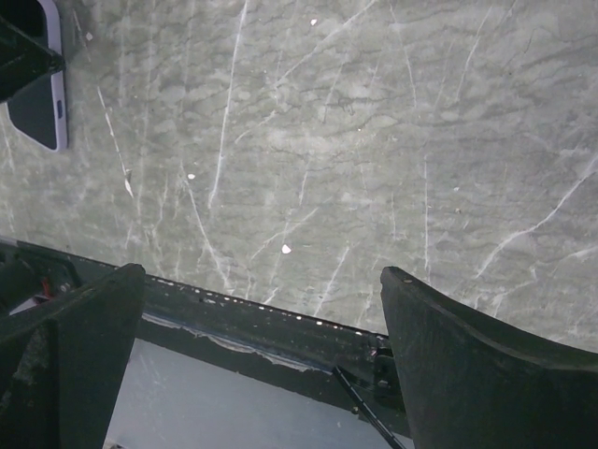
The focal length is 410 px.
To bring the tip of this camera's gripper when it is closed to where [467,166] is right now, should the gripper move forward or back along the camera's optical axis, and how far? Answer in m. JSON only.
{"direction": "forward", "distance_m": 0.109}

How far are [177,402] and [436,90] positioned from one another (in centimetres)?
55.8

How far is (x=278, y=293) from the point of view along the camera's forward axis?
0.387m

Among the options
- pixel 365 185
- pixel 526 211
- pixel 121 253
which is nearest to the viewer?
pixel 526 211

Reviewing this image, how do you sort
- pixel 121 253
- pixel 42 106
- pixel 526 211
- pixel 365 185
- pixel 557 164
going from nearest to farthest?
pixel 557 164, pixel 526 211, pixel 365 185, pixel 42 106, pixel 121 253

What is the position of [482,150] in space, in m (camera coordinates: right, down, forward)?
(0.110, -0.045, 0.249)

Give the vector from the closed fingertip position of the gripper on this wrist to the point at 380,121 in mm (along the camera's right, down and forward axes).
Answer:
(67, -85, 117)

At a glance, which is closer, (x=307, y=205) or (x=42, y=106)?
(x=307, y=205)

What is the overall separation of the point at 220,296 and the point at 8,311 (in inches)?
12.74

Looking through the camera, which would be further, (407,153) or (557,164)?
(407,153)

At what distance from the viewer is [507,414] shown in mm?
69

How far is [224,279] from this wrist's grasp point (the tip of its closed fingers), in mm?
271

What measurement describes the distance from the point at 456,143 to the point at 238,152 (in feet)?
0.529

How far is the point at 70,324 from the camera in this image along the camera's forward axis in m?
0.095

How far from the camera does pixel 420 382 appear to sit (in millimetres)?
109

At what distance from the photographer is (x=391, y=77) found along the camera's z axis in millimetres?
249

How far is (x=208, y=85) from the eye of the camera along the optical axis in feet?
0.996

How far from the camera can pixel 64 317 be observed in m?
0.092

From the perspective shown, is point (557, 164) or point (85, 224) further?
point (85, 224)

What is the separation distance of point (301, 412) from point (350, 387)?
101 millimetres

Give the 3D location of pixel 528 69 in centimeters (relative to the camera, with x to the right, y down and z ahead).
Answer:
(12.1, -8.2, 22.0)

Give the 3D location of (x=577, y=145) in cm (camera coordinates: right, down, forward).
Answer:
(15.2, -4.3, 22.9)

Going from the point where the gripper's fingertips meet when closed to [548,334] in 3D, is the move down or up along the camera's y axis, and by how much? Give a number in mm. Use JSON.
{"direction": "down", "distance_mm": 59}

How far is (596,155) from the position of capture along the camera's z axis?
0.228m

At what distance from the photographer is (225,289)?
16.40 inches

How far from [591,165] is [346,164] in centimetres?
14.2

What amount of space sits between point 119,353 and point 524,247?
25.0cm
